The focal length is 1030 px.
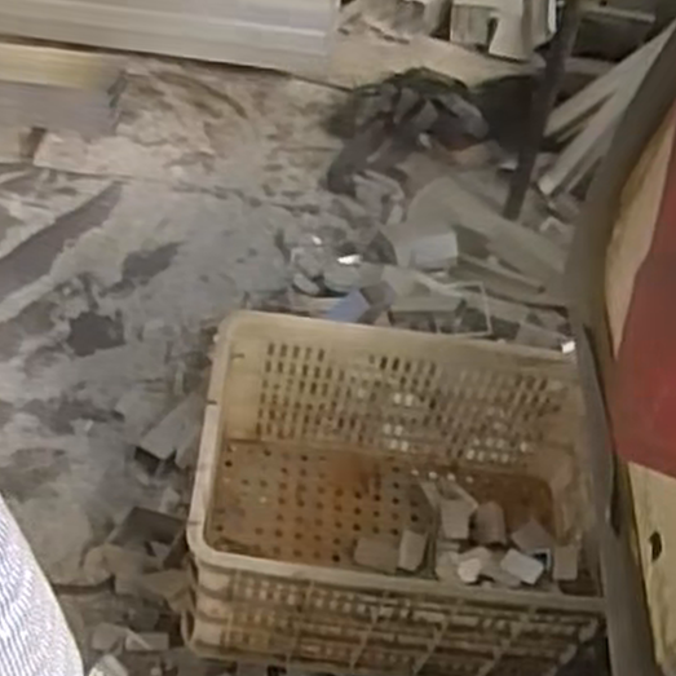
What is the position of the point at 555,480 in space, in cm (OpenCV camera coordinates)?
(28.2, 18.7, 134.7)

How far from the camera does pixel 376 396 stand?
1.306 m

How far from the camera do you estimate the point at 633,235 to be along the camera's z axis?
71.2cm

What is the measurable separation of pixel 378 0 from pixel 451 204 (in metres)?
0.554

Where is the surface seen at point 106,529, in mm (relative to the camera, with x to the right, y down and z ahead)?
(-360, 297, 1554)

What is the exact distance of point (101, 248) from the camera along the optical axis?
2.036 metres

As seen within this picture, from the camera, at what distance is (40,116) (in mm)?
2099

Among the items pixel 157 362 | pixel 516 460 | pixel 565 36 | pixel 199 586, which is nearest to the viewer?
pixel 199 586

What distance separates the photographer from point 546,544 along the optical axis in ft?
4.303

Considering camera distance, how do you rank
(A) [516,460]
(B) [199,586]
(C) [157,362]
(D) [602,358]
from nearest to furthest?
1. (D) [602,358]
2. (B) [199,586]
3. (A) [516,460]
4. (C) [157,362]

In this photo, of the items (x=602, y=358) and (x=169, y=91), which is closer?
(x=602, y=358)

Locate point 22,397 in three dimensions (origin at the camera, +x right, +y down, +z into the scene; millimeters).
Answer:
(-542, 102, 1732)

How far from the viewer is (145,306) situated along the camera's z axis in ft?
6.291

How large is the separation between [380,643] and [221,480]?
32.1 centimetres

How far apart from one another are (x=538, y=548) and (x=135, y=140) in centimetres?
135.5

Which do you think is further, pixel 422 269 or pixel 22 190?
pixel 22 190

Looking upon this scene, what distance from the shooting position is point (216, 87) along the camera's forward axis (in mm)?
2367

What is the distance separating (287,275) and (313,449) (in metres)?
0.667

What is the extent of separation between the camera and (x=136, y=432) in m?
1.723

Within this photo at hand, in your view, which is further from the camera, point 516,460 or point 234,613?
point 516,460

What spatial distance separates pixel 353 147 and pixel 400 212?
255mm

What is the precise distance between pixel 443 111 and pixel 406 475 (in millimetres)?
1161

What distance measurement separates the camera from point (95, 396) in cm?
175.5
